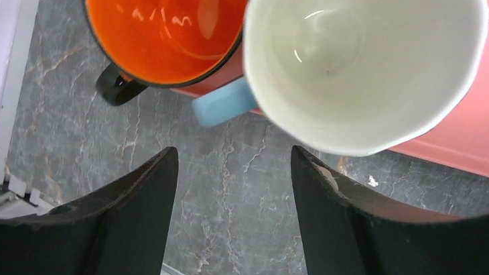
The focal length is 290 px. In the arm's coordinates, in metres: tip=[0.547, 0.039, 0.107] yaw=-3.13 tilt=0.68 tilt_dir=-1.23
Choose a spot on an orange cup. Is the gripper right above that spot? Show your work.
Orange cup: at (163, 15)
Going straight down, the gripper lands at: (262, 113)
Offset right in the image ≈ -0.072 m
Offset up in the image ≈ 0.076 m
Image right, in the arm's axes = (cos(yaw), sin(yaw)) = (cos(-3.13), sin(-3.13)) = (-1.000, -0.012)
Image up, in the arm's axes = (-sin(yaw), cos(yaw)) = (0.012, -1.000)
Move = offset right × image right + offset up × image up = -0.072 × (-1.000, -0.012) + 0.076 × (0.012, -1.000) = (0.073, -0.075) m
New position = tip + move = (0.547, 0.039) + (0.073, -0.075) = (0.620, -0.036) m
Length of the move = √(0.073² + (-0.075)²) = 0.105 m
Lined up (within 0.02 m)? 0.105 ≥ 0.02, so no
